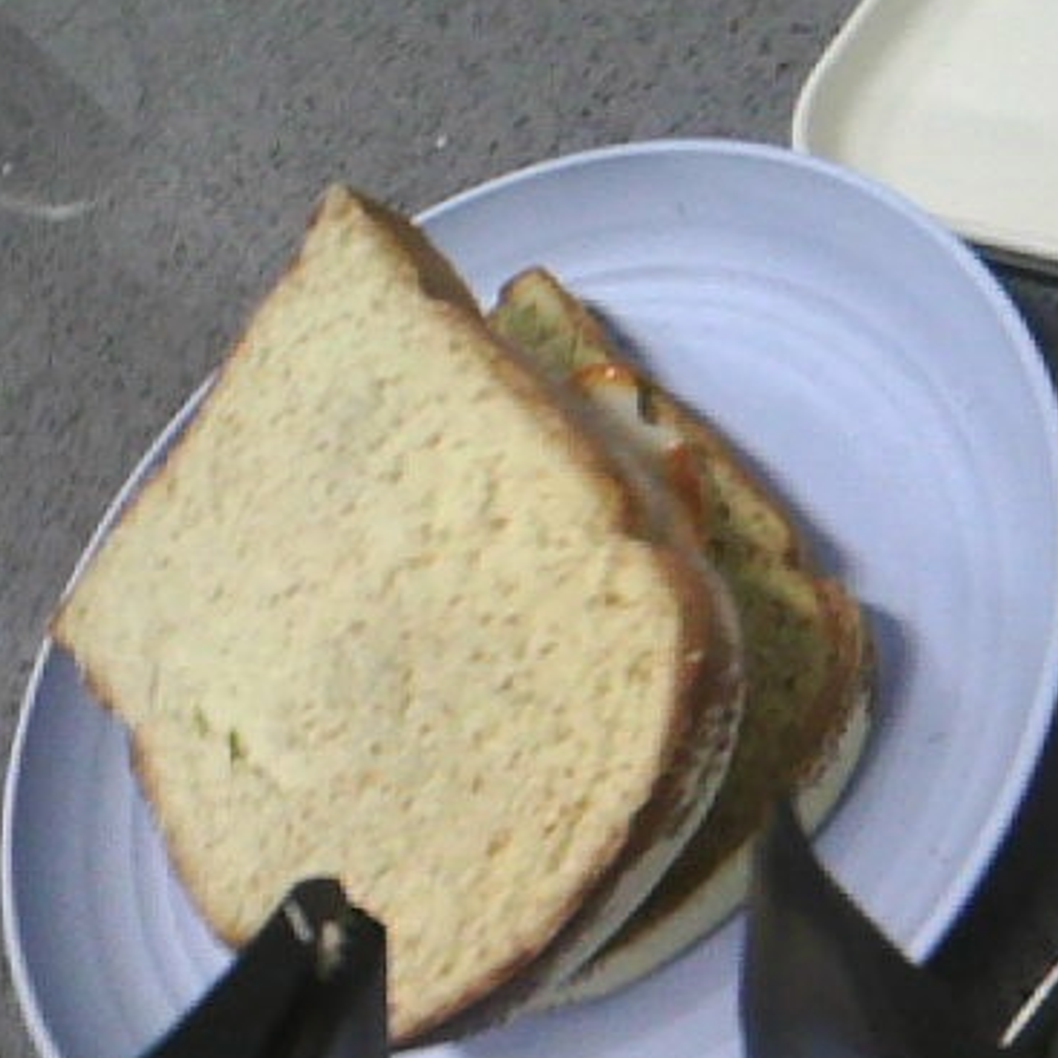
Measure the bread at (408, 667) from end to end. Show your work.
Real size ≈ 10.9 cm
Edges: (231, 940), (578, 406)
Size in pixels = sqrt((578 - 231)^2 + (940 - 406)^2) = 637 px
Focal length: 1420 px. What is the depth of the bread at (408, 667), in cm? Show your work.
Depth = focal length * real size / size in pixels = 1420 * 10.9 / 637 = 24.3 cm
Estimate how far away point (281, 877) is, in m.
0.24
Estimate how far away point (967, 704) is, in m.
0.23
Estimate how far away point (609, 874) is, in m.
0.20
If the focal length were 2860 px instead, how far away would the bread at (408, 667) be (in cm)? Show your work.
Depth = focal length * real size / size in pixels = 2860 * 10.9 / 637 = 48.9 cm
